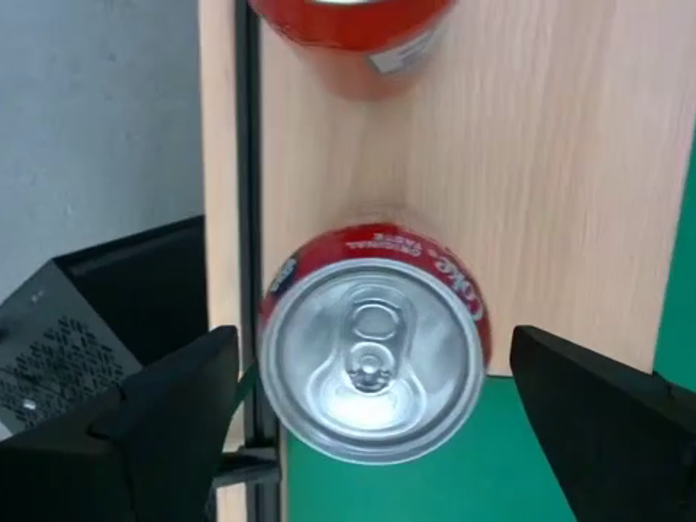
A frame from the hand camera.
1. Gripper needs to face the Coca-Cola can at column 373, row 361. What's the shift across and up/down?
left: 0.0 cm; down: 0.4 cm
